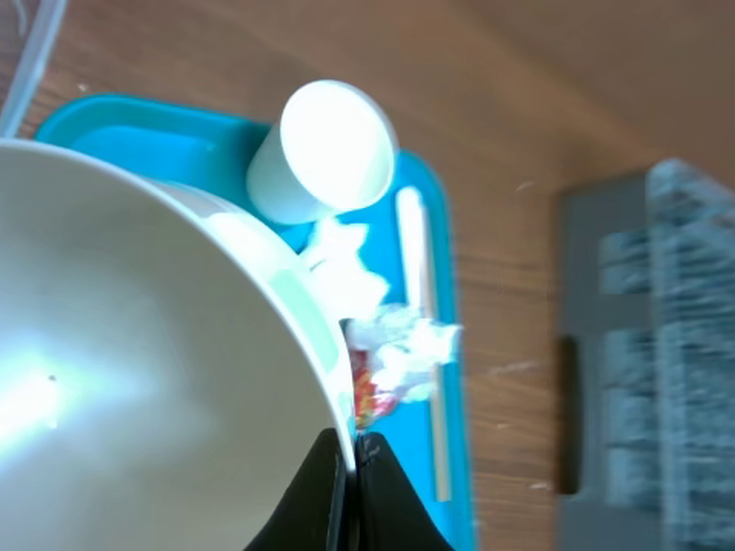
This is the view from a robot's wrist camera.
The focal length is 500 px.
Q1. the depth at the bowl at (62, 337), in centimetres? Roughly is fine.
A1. 14 cm

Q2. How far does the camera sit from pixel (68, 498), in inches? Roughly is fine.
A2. 5 in

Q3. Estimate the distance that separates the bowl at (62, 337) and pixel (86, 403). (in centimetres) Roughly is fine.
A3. 2 cm

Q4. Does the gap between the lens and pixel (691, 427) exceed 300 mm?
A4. Yes

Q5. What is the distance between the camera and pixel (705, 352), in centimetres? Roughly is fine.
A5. 57 cm

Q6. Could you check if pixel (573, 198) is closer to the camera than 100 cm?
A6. Yes

